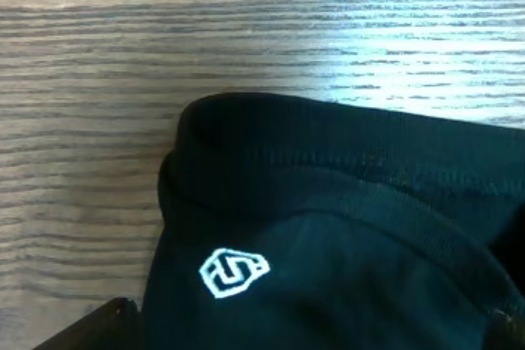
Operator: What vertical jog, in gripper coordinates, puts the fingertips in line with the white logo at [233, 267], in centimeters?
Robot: 2.1 cm down.
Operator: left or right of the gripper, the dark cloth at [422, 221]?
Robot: Right.
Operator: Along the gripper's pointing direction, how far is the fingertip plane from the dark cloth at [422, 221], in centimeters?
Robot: 5.2 cm.
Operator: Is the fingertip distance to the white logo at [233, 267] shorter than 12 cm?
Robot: Yes.
